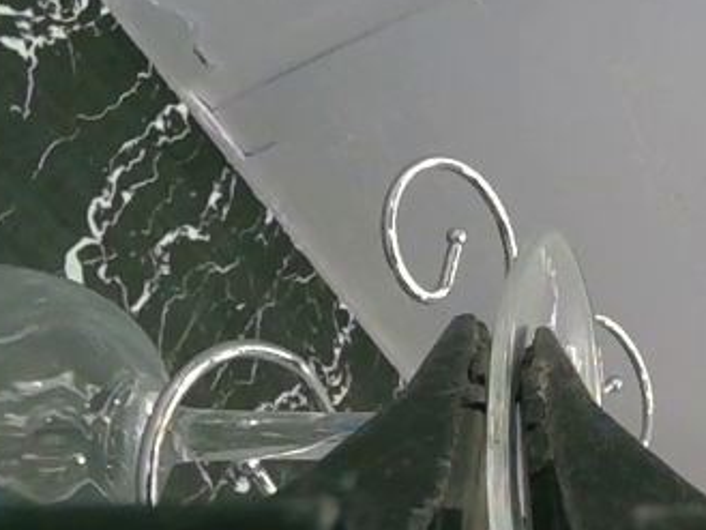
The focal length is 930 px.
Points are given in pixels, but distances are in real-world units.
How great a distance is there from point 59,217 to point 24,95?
78mm

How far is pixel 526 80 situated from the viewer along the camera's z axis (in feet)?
2.081

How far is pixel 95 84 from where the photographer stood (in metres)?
0.645

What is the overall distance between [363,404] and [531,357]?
25.84 inches

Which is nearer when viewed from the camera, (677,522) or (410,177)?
(677,522)

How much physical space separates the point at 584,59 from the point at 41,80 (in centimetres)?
34.7

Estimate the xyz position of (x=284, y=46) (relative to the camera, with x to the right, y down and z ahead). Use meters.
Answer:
(-0.045, -0.155, 0.670)

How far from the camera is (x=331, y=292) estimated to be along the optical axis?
0.780 m

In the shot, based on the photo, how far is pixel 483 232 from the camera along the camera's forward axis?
0.723m

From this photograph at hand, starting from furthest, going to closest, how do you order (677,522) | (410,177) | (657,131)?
(410,177) → (657,131) → (677,522)

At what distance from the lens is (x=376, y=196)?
73.4cm

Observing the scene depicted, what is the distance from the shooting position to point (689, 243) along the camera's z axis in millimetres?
681

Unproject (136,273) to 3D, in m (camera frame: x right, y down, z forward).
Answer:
(-0.134, 0.005, 0.628)

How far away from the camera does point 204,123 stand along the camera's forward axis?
715mm

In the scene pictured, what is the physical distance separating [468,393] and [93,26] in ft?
1.976

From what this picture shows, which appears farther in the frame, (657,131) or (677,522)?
(657,131)

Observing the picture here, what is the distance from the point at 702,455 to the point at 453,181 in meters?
0.344

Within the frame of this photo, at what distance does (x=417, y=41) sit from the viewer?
640 millimetres

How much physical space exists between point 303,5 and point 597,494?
60.2cm

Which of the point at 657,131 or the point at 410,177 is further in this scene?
the point at 410,177

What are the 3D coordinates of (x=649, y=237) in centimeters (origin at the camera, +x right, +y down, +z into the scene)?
(22.8, -2.1, 68.8)

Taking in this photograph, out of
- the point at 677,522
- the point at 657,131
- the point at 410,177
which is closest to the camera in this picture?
the point at 677,522

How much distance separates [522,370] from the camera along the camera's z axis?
12.9 centimetres
